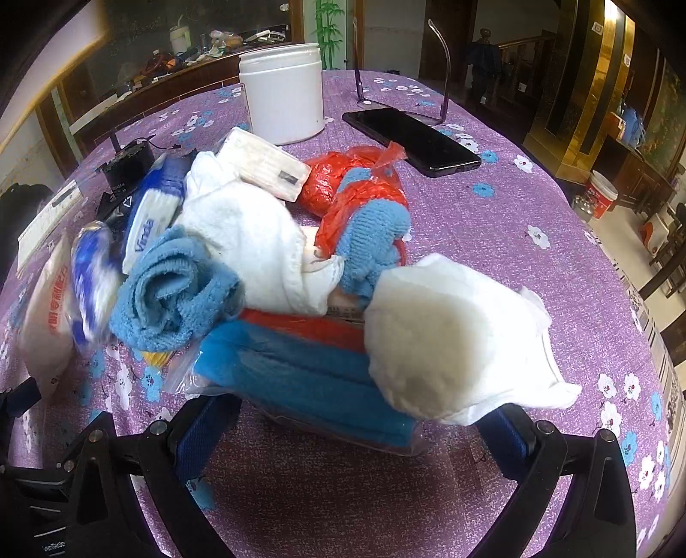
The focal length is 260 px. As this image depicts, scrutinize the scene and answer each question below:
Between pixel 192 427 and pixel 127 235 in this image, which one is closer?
pixel 192 427

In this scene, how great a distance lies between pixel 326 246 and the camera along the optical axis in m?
0.10

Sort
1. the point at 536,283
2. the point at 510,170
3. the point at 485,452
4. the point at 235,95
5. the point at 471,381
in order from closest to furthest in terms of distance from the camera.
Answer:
the point at 471,381 → the point at 485,452 → the point at 536,283 → the point at 510,170 → the point at 235,95

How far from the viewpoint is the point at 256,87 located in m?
0.18

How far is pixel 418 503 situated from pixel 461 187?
0.22 metres

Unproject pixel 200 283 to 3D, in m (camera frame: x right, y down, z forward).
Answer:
(-0.057, -0.005, 0.090)

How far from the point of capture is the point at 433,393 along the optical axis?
68mm

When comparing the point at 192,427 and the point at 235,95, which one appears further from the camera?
the point at 235,95

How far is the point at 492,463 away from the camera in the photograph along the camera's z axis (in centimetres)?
8.5

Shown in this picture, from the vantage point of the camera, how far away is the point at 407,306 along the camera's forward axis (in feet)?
0.25

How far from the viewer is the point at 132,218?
10.0 cm

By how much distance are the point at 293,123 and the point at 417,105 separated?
20.2 cm

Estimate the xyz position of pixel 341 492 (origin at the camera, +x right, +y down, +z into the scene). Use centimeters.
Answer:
(-0.3, 7.7, 8.3)

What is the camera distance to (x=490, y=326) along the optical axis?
0.07 m

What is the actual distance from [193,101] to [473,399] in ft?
2.22

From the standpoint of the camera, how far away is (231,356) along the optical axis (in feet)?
0.28

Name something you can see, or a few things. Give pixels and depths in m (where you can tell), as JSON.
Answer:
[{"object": "bagged blue cloth", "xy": [299, 377], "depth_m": 0.082}, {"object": "black phone", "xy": [412, 136], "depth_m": 0.229}, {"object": "white jar", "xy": [283, 90], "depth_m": 0.183}, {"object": "wire stand", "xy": [448, 77]}]

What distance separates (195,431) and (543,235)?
0.792ft
